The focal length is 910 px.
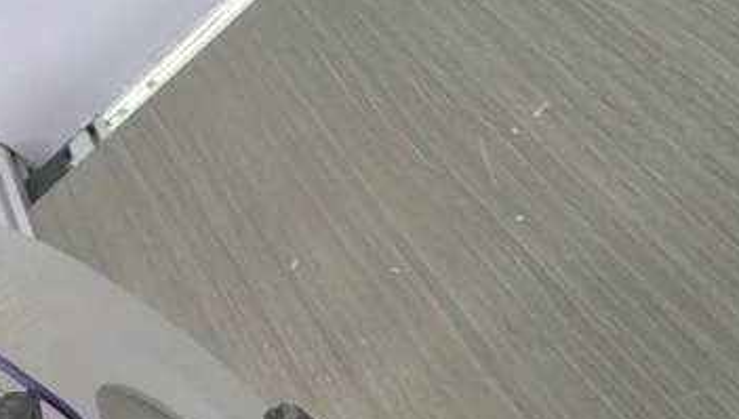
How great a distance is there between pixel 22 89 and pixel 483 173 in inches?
16.56

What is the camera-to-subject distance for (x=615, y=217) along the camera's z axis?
0.500m

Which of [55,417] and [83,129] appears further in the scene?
[83,129]

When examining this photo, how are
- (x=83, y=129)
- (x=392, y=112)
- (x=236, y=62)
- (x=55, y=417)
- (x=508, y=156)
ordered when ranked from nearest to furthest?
(x=55, y=417) → (x=508, y=156) → (x=392, y=112) → (x=236, y=62) → (x=83, y=129)

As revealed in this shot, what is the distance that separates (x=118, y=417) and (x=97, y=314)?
0.163ft

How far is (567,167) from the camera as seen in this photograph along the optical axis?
526 mm

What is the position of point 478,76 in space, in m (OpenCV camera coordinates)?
(0.061, -0.077, 0.579)

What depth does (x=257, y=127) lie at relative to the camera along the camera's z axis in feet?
2.106

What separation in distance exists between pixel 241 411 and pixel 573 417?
0.221 metres

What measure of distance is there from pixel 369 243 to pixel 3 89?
38.0cm

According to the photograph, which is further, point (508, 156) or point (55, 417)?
point (508, 156)

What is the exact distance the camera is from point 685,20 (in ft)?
1.763

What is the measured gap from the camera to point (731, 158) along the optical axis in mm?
490

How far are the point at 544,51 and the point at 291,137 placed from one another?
165mm

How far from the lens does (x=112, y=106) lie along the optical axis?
0.761 metres

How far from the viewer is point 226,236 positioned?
2.001ft

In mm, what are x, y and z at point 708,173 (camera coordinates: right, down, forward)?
(160, -15, 491)

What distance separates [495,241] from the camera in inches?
20.58

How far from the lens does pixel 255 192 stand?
2.022ft

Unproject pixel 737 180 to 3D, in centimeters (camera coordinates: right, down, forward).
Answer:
(17.0, -1.2, 48.3)

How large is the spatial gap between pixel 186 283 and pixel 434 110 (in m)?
0.194

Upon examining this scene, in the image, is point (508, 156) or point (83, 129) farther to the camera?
point (83, 129)

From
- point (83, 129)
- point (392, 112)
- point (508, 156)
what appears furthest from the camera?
point (83, 129)
